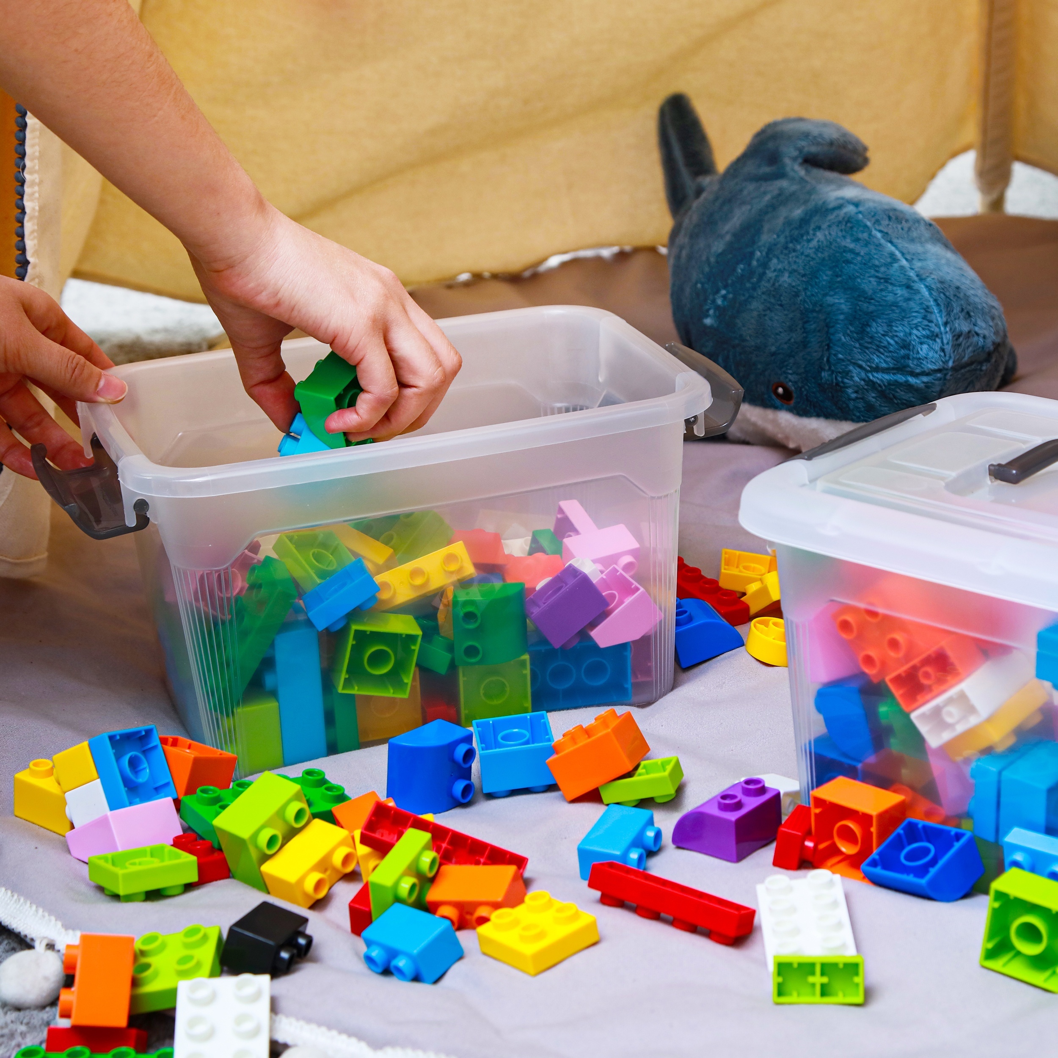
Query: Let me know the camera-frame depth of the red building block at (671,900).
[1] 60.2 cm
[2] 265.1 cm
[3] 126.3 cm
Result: [1]
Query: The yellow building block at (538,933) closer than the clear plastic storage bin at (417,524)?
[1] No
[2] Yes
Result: [2]
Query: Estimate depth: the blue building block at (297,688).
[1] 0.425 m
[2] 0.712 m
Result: [2]
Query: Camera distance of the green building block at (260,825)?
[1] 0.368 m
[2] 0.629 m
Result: [2]
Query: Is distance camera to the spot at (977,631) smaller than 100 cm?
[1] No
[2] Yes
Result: [2]
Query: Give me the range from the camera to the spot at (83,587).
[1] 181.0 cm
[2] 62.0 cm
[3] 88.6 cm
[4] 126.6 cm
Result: [3]
